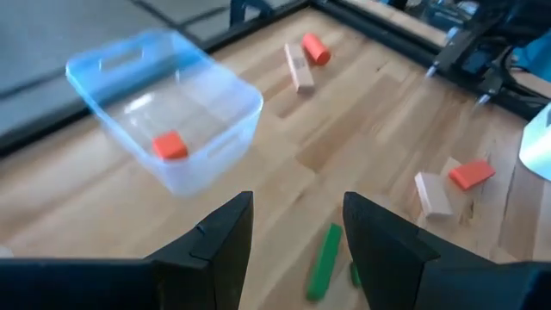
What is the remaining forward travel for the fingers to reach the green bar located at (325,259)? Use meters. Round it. 0.13
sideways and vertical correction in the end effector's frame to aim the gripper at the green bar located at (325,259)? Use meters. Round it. right 0.04, down 0.14
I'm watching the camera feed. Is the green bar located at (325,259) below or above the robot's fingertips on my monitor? below
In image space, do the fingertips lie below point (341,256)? no
